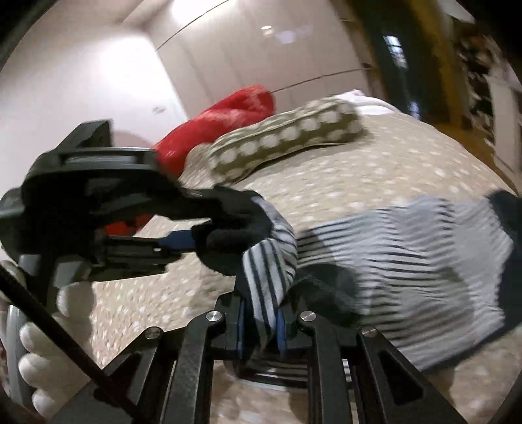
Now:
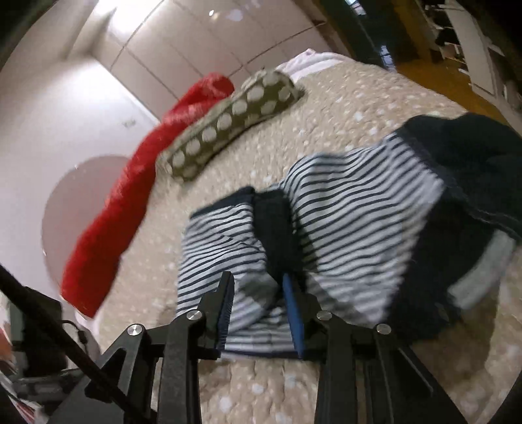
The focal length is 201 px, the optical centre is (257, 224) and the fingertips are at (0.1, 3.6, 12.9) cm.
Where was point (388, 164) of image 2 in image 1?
[485, 222]
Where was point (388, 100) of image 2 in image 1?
[461, 166]
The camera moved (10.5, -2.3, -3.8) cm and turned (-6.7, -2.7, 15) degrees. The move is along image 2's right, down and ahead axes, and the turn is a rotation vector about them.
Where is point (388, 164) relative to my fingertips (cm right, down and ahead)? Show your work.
In image 1: (485, 222)
Lens distortion: too large to triangulate
Depth ≈ 11.1 cm
Right of the camera ≈ 9.0 cm
Down from the camera ≈ -4.1 cm
From the fingertips = (right, down, depth) − fingertips = (9.0, -4.1, 11.1) − (0.1, 3.6, 12.9) = (8.9, -7.7, -1.8) cm
Between the fingers? no
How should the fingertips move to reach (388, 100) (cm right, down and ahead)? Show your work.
In image 1: (461, 166)
Lens distortion: too large to triangulate
Depth ≈ 17.2 cm
Right of the camera ≈ 16.2 cm
Down from the camera ≈ -15.3 cm
From the fingertips = (right, down, depth) − fingertips = (16.2, -15.3, 17.2) − (0.1, 3.6, 12.9) = (16.1, -18.9, 4.3) cm
Between the fingers? no
